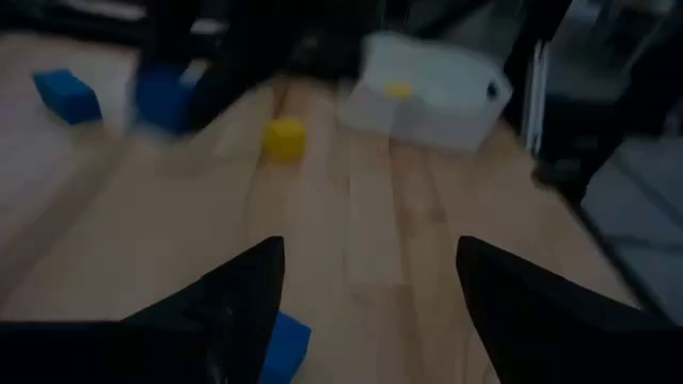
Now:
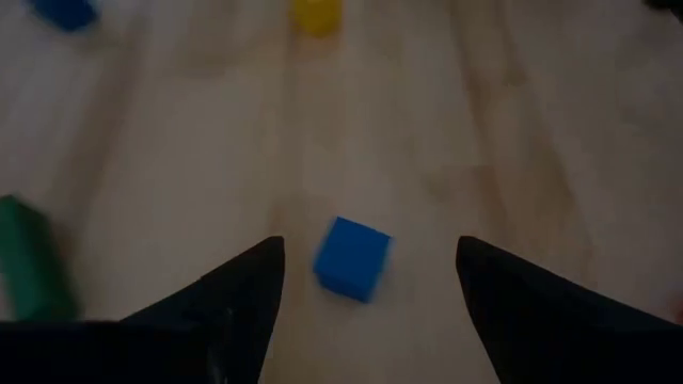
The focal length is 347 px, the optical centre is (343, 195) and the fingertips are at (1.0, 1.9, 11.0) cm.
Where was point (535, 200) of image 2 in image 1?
[443, 318]
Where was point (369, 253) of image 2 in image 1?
[293, 341]
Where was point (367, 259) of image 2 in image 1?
[291, 346]
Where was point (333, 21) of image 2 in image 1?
[297, 155]
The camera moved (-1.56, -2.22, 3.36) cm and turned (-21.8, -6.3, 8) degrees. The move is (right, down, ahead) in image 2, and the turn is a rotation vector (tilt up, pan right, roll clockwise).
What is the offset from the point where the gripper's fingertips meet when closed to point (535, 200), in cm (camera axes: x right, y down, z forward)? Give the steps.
Same point in image 1: (443, 318)
Lens distortion: small
Corrected for the turn = (443, 318) rotated by (21.8, 6.3, -8) degrees = (487, 166)
Disparity in x = 487 − 535 = -48 px
Pixels from centre = 487 − 343 = 144 px
Depth = (focal length × move right − pixels from centre × move ahead) ÷ disparity = (347 × (-1.56) − 144 × 3.36) ÷ (-48) = (-541.32 − 483.84) ÷ (-48) = -1025.16 ÷ (-48) = 21.4 cm
Right of the camera = (x − centre x) × depth ÷ focal length = (535 − 343) × 21.4 ÷ 347 = 11.8 cm
Down from the camera = (y − centre y) × depth ÷ focal length = (200 − 195) × 21.4 ÷ 347 = 0.3 cm
From the fingertips = (right, down, depth) − fingertips = (11.8, 0.3, 21.4) − (1.0, 1.9, 11.0) = (10.8, -1.6, 10.4) cm
Between the fingers? no
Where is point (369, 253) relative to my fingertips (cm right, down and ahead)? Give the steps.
Same point in image 1: (293, 341)
Lens distortion: small
Corrected for the turn = (293, 341) rotated by (21.8, 6.3, -8) degrees = (344, 203)
Disparity in y = 203 − 253 = -50 px
Pixels from centre = 203 − 195 = 8 px
Depth = (focal length × move down − pixels from centre × move ahead) ÷ disparity = (347 × (-2.22) − 8 × 3.36) ÷ (-50) = (-770.34 − 26.88) ÷ (-50) = -797.22 ÷ (-50) = 15.9 cm
Right of the camera = (x − centre x) × depth ÷ focal length = (369 − 343) × 15.9 ÷ 347 = 1.2 cm
Down from the camera = (y − centre y) × depth ÷ focal length = (253 − 195) × 15.9 ÷ 347 = 2.7 cm
From the fingertips = (right, down, depth) − fingertips = (1.2, 2.7, 15.9) − (1.0, 1.9, 11.0) = (0.2, 0.8, 4.9) cm
Between the fingers? no
